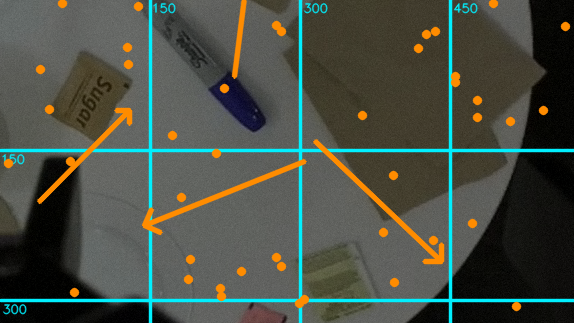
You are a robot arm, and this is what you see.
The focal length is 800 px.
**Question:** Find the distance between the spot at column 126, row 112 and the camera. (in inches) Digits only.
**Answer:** 24.8

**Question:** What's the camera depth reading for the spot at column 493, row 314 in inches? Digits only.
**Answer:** 63.8

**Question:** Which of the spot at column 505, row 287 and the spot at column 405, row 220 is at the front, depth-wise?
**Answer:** spot at column 405, row 220

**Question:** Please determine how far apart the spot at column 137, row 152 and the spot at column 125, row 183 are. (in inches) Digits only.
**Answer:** 1.2

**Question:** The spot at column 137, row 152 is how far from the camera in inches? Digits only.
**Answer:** 25.4

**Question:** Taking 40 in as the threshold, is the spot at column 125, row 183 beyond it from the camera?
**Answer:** nope

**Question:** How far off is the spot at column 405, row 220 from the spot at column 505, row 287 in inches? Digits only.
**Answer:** 38.4

